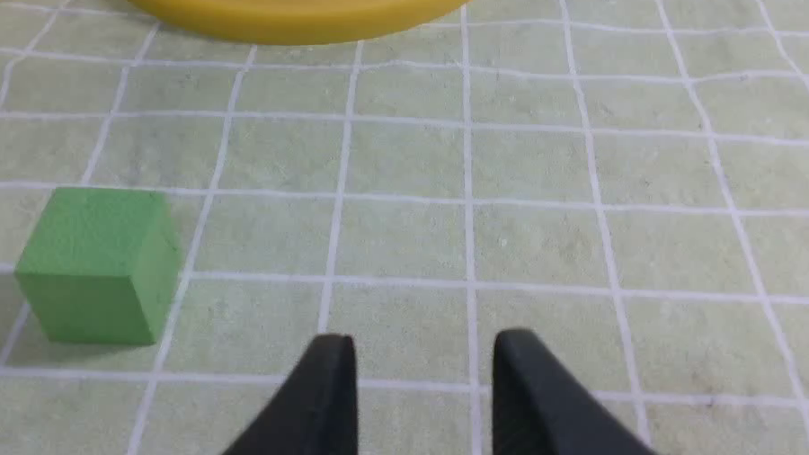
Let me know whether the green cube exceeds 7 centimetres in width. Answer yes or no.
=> No
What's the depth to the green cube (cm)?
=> About 23.3 centimetres.
